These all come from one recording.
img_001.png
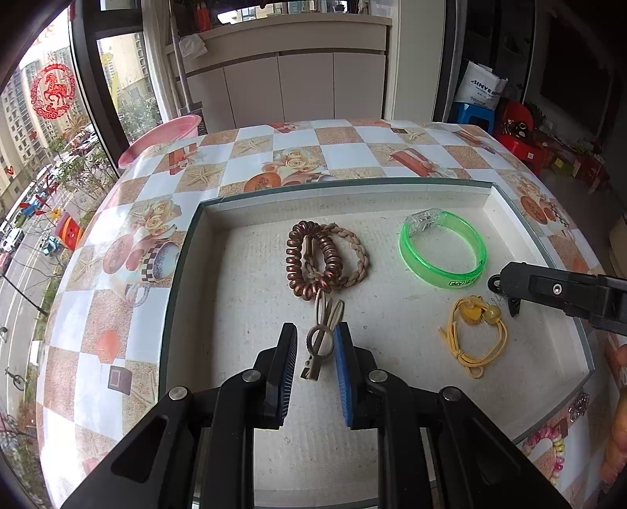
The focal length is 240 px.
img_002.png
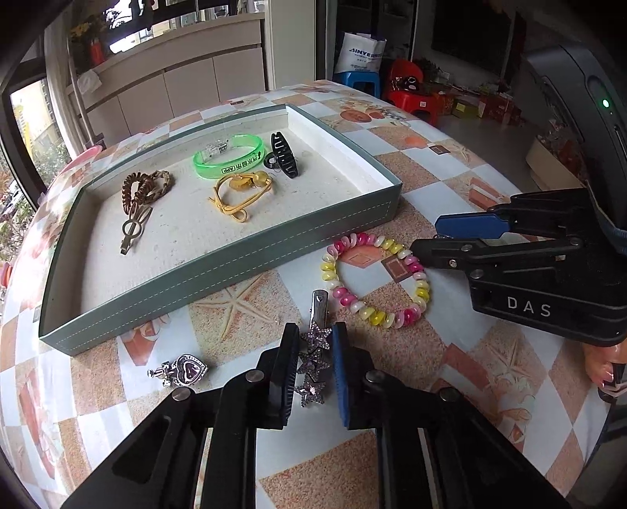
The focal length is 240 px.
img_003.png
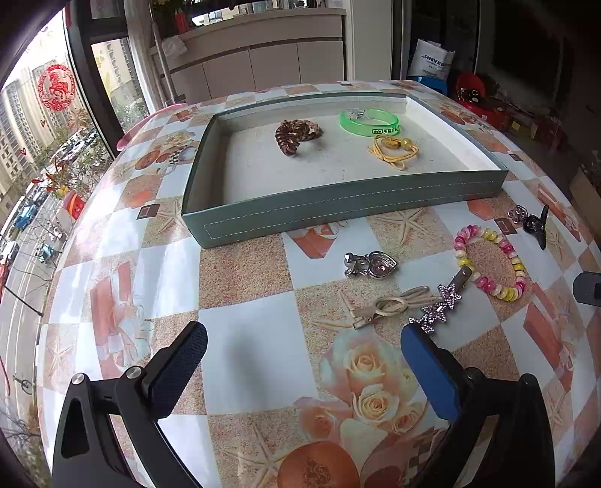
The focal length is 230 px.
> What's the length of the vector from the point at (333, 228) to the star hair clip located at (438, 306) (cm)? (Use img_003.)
8.9
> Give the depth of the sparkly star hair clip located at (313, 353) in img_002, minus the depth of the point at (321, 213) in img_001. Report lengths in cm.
-8.6
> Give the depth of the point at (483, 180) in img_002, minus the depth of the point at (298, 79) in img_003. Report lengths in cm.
-92.3
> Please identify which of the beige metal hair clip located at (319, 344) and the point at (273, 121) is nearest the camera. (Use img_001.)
beige metal hair clip located at (319, 344)
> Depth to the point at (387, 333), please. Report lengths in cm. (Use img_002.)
13.0
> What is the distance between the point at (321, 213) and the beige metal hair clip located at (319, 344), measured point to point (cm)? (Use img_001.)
11.4
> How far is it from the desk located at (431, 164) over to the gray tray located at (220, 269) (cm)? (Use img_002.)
24.4
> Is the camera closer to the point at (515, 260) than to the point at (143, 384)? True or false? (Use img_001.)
False
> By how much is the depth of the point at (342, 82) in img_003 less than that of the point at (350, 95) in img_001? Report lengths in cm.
67.9
